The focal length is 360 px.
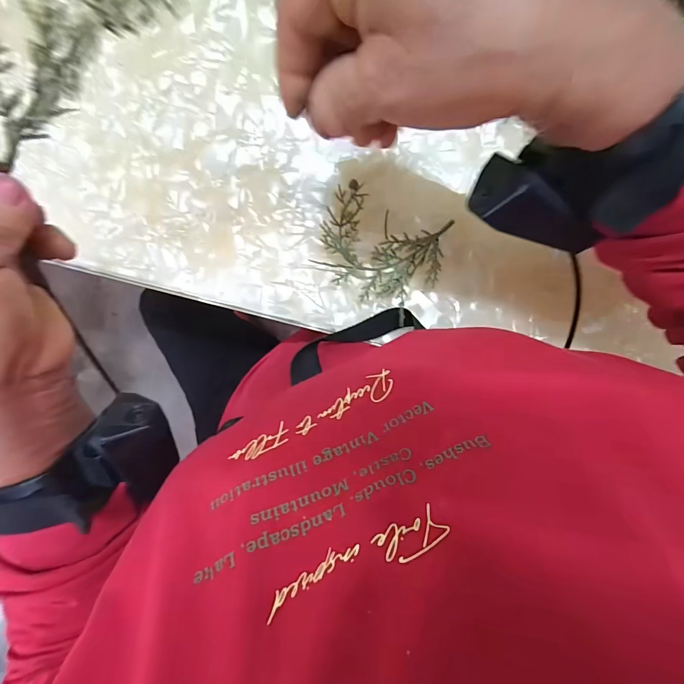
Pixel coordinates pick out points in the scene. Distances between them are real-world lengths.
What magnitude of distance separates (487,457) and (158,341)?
0.53 metres

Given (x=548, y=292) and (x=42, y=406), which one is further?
(x=548, y=292)

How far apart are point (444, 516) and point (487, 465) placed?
28mm

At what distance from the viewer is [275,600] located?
13.1cm

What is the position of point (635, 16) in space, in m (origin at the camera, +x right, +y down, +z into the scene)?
(0.089, -0.099, 0.108)

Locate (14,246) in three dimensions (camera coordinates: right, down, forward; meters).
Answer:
(-0.139, -0.041, 0.152)

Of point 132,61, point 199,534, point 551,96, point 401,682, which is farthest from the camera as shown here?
point 132,61

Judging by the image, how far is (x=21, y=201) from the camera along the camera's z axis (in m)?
0.15

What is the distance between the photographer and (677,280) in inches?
6.67

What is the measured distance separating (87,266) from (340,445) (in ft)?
0.83

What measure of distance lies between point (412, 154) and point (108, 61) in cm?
23.1

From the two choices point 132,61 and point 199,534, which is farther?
point 132,61

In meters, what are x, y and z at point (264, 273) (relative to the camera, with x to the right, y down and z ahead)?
(-0.060, -0.053, 0.279)

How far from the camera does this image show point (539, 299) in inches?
10.70

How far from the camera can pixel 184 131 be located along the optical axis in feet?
0.87

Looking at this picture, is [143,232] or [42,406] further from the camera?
[143,232]

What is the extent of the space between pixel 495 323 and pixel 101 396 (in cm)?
126.1

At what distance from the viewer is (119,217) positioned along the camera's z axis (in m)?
0.28

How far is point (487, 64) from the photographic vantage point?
0.364ft

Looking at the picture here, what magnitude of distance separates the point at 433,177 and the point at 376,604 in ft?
0.86

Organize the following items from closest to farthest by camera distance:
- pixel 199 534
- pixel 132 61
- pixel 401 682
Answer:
pixel 401 682, pixel 199 534, pixel 132 61

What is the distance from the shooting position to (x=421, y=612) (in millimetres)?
108

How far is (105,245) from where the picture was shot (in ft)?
0.91
